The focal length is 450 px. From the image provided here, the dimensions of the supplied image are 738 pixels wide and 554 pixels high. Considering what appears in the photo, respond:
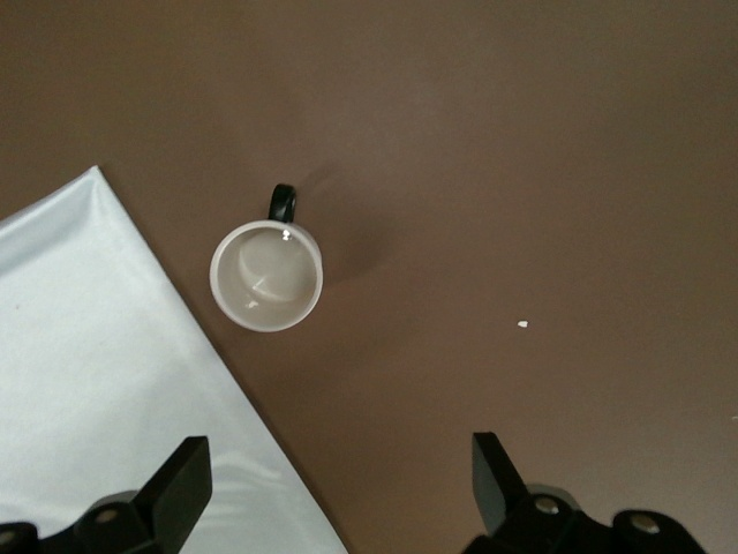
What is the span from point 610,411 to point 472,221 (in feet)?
0.933

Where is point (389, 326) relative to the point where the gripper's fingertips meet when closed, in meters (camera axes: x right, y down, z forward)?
(0.030, -0.008, 0.324)

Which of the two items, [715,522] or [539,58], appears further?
[715,522]

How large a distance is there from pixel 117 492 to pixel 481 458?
0.523 meters

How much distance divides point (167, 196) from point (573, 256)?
1.422 ft

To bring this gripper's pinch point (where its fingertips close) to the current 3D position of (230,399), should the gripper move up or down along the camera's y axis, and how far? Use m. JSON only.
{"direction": "down", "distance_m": 0.073}

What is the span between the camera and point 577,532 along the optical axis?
0.099 meters

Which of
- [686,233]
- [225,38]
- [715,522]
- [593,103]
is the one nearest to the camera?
[225,38]

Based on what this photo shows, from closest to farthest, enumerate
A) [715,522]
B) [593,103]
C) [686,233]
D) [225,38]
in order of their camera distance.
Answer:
1. [225,38]
2. [593,103]
3. [686,233]
4. [715,522]

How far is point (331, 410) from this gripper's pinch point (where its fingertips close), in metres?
0.351

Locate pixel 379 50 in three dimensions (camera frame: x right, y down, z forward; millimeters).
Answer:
(8, -225, 438)

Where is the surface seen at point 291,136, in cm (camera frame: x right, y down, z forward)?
(-8.1, -14.3, 44.7)

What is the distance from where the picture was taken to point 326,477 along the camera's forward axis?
516 millimetres

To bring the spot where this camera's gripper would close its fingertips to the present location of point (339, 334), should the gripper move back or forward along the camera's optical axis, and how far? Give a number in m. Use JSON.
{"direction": "forward", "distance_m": 0.323}

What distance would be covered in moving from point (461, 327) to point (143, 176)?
1.205 feet

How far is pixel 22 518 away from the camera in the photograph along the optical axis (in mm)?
500

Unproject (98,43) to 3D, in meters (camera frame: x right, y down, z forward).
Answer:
(-0.261, -0.225, 0.422)

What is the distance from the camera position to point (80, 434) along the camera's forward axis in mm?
486

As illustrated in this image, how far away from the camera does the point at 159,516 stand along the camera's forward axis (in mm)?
115

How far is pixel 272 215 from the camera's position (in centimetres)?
42.5

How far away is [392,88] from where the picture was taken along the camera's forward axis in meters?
0.445

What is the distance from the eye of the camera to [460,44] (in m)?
0.441

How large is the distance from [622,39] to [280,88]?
349mm

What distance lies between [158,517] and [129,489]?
0.473 metres

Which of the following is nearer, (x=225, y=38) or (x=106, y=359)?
(x=225, y=38)

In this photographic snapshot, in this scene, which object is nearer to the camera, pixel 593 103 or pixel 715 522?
pixel 593 103

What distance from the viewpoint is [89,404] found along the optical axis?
48.1cm
